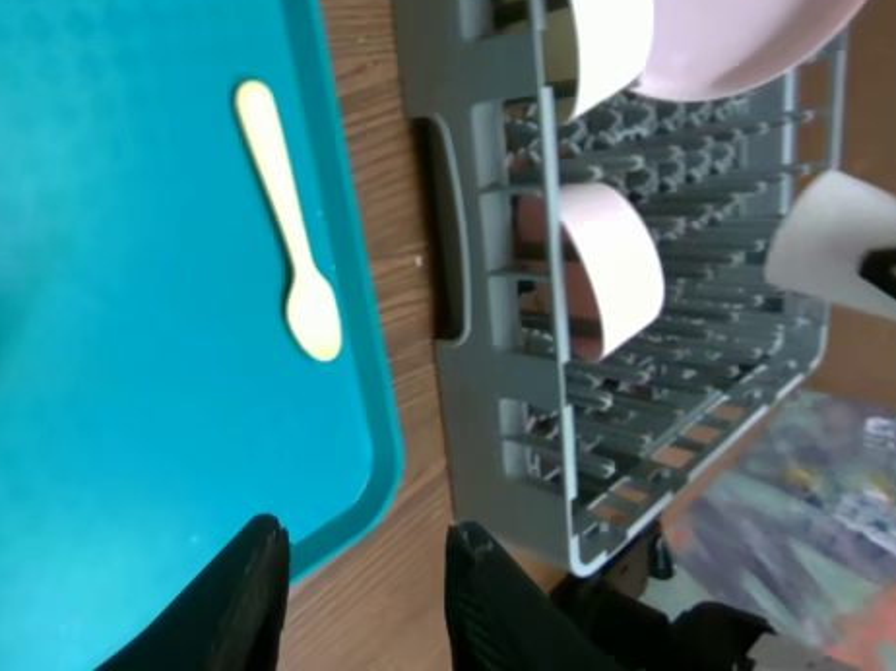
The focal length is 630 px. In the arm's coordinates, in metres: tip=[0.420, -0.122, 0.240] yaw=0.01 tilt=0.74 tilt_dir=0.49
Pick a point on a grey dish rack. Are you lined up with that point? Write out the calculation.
Grey dish rack: at (549, 454)
Where the gripper would land if lowered vertically: (26, 334)
Error right in the image ≈ 0.287 m
Error up in the image ≈ -0.096 m
Image right, in the arm's axes = (cos(yaw), sin(yaw)) = (cos(0.01), sin(0.01)) = (1.000, 0.010)
Image up, in the arm's axes = (-sin(yaw), cos(yaw)) = (-0.010, 1.000)
Move = error right × image right + error up × image up = 0.287 × (1.000, 0.010) + (-0.096) × (-0.010, 1.000) = (0.288, -0.093) m
Target = tip + move = (0.420, -0.122) + (0.288, -0.093) = (0.708, -0.215) m
Distance to move = √(0.288² + (-0.093)²) = 0.303 m
Lined up (within 0.02 m)? 0.303 ≥ 0.02, so no
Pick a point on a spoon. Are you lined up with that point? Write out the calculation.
Spoon: at (313, 315)
Where the gripper would land if lowered vertically: (26, 334)
Error right in the image ≈ 0.150 m
Error up in the image ≈ -0.001 m
Image right, in the arm's axes = (cos(yaw), sin(yaw)) = (cos(0.01), sin(0.01)) = (1.000, 0.010)
Image up, in the arm's axes = (-sin(yaw), cos(yaw)) = (-0.010, 1.000)
Move = error right × image right + error up × image up = 0.150 × (1.000, 0.010) + (-0.001) × (-0.010, 1.000) = (0.150, 0.001) m
Target = tip + move = (0.420, -0.122) + (0.150, 0.001) = (0.570, -0.121) m
Distance to move = √(0.150² + 0.001²) = 0.150 m
Lined up (within 0.02 m)? 0.150 ≥ 0.02, so no
